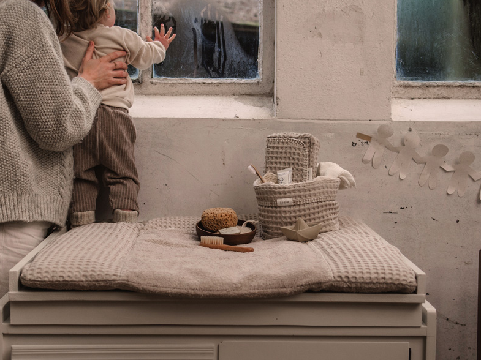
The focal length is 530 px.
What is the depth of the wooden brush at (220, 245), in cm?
147.5
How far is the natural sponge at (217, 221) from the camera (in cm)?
154.5
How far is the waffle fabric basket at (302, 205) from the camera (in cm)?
155.3
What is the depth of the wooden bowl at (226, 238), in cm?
151.1
